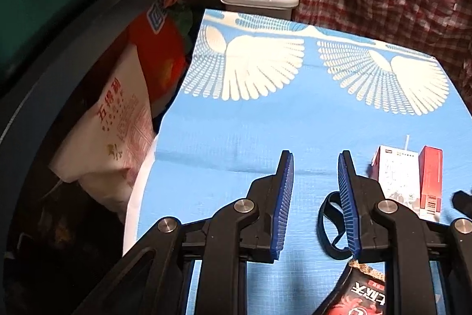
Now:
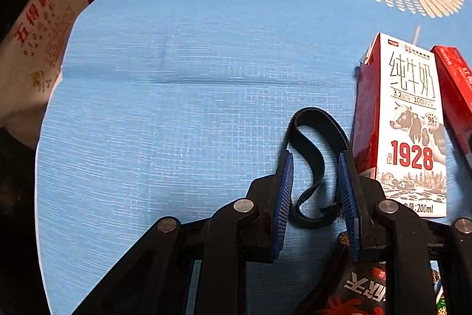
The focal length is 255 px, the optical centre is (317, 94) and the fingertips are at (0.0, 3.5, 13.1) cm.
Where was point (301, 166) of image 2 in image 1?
[332, 225]
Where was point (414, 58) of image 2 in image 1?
[403, 159]
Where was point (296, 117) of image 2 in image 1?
[329, 196]
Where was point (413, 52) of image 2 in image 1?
[403, 155]
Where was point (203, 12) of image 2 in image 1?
[257, 124]
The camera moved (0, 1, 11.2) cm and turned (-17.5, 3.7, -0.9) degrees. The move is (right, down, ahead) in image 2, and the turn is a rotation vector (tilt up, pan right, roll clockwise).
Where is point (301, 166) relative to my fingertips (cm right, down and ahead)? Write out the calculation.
Same point in image 1: (332, 225)
Lens distortion: too large to triangulate
Depth: about 14.7 cm
Right of the camera: about -1.0 cm
Down from the camera: about 4.3 cm
From the fingertips = (right, down, depth) - fingertips = (-1.0, 4.3, 14.7) - (0.0, 3.5, 13.1) = (-1.0, 0.8, 1.6) cm
Would the fingertips close on that exact spot? maybe
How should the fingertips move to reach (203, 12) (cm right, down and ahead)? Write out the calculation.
Same point in image 1: (257, 124)
Lens distortion: too large to triangulate
Depth: about 18.7 cm
Right of the camera: about -9.3 cm
Down from the camera: about -6.7 cm
From the fingertips = (right, down, depth) - fingertips = (-9.3, -6.7, 18.7) - (0.0, 3.5, 13.1) = (-9.3, -10.2, 5.6) cm
Would the fingertips close on that exact spot? no
